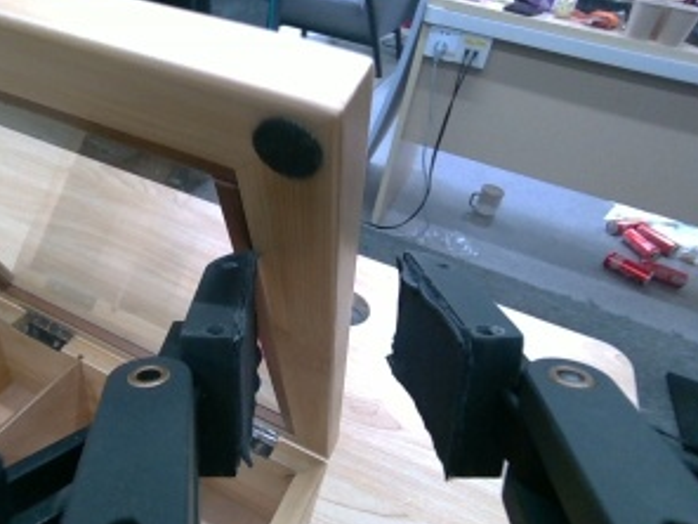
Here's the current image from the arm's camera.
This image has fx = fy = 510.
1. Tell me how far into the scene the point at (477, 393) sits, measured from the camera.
Maybe 0.08 m.
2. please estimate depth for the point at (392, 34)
About 3.45 m from the camera.
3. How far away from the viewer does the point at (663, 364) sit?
Roughly 1.57 m.
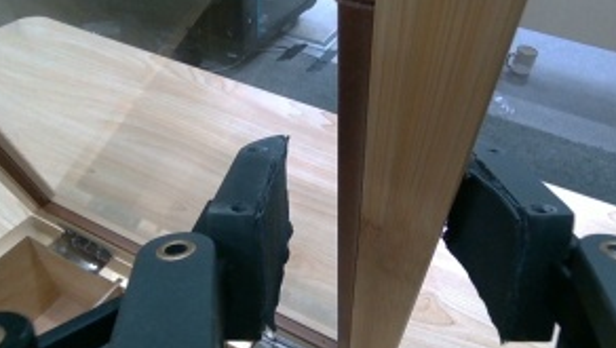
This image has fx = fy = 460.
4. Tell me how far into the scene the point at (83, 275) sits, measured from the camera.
Maybe 0.27 m.
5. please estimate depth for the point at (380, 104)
About 0.07 m from the camera.
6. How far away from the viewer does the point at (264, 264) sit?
Roughly 0.07 m.
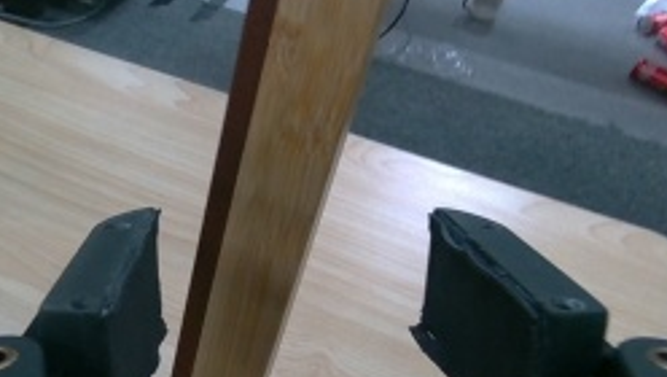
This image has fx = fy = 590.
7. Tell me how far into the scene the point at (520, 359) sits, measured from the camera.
Maybe 0.08 m.
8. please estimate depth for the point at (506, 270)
About 0.08 m from the camera.
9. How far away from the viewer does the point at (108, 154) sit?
Roughly 0.36 m.
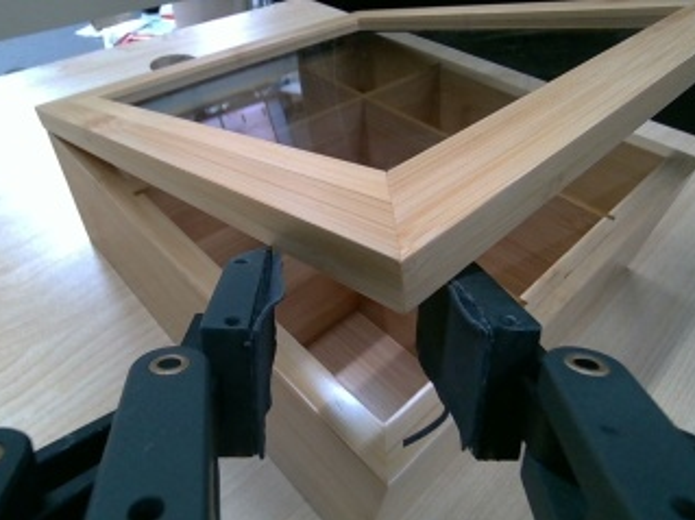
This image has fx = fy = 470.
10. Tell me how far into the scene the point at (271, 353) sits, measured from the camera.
Maybe 0.08 m.
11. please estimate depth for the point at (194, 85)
About 0.26 m from the camera.
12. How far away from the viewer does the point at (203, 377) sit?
Roughly 0.06 m.
